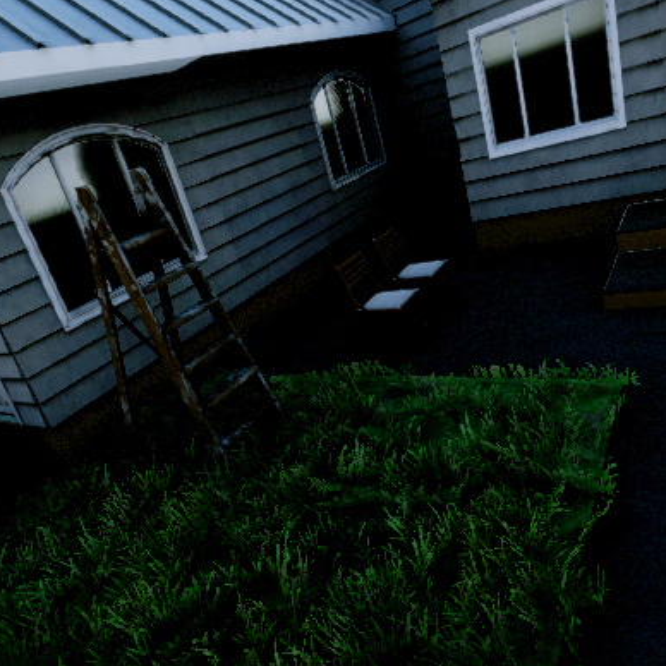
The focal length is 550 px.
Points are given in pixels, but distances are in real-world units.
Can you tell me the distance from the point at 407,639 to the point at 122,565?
70.7 inches

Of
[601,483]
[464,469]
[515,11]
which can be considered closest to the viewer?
[601,483]

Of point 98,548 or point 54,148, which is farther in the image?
point 54,148

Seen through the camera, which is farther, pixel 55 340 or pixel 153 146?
pixel 153 146

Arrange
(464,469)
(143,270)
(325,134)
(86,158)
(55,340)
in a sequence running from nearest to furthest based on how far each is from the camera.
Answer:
(464,469)
(55,340)
(86,158)
(143,270)
(325,134)

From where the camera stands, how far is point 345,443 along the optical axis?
3.93 meters

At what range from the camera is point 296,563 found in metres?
3.02

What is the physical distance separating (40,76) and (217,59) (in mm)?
2524

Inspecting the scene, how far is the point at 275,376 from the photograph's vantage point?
17.1 feet

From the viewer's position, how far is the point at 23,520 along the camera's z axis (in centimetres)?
413

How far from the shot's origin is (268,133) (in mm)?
7274

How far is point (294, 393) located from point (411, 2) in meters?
7.40

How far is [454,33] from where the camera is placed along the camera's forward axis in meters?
6.37

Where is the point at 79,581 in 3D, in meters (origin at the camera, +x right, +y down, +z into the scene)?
(-1.68, 1.64, 3.42)

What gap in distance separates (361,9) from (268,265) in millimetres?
4792

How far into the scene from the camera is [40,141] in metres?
4.58

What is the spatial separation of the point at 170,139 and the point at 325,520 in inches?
175

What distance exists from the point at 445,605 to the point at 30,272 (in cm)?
406

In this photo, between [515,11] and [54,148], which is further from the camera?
[515,11]

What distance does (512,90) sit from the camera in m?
6.41

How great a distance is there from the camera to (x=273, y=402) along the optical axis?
4.31 metres

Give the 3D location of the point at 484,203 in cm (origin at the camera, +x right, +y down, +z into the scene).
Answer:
(180, -158, 705)

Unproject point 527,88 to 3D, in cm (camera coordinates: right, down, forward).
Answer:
(206, -266, 634)
